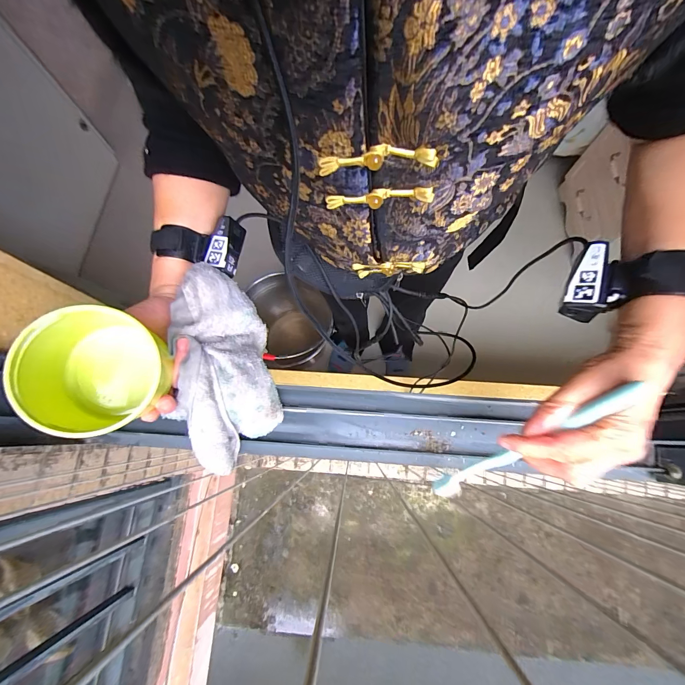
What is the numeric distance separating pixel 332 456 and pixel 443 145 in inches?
12.95

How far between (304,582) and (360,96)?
1646 mm

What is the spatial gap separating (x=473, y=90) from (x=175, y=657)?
152.8cm

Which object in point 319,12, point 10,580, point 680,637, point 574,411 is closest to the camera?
point 319,12

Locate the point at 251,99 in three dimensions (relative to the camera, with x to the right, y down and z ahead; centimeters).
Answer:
(-5.2, -13.9, 18.6)

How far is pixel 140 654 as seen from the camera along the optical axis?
3.135ft

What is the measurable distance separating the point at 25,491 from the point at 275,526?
1234 mm

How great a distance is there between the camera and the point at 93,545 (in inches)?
38.44

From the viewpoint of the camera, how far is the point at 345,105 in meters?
0.17

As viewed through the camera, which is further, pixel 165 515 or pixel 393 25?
pixel 165 515

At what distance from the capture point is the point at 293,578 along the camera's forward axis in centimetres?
135.8

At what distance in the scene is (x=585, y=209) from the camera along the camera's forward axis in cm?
122.0

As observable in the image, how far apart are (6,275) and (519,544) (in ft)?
5.85

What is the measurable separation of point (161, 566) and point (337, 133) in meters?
1.26

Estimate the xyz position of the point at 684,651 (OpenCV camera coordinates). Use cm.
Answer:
(130.8, 118.1, 124.9)

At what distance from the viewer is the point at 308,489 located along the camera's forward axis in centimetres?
144.2

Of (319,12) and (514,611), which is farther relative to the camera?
(514,611)

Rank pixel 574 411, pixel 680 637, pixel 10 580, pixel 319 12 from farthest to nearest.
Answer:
pixel 680 637 → pixel 10 580 → pixel 574 411 → pixel 319 12

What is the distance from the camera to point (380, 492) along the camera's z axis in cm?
143.1

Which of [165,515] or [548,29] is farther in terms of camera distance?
[165,515]

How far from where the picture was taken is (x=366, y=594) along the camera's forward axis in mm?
1336

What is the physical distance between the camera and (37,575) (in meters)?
0.89

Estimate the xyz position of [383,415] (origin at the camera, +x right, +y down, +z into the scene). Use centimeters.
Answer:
(4.9, 8.7, 39.0)
